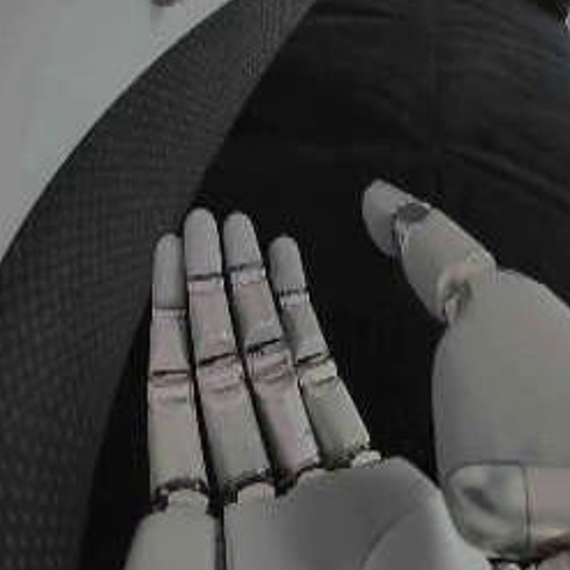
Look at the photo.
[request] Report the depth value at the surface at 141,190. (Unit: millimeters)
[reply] about 240mm
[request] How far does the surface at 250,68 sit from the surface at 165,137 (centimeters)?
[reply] about 19cm
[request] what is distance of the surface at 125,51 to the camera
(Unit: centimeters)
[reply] about 17cm
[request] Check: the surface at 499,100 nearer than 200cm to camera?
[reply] yes
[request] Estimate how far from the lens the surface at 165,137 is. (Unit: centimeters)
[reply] about 25cm
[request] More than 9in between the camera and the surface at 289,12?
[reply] yes
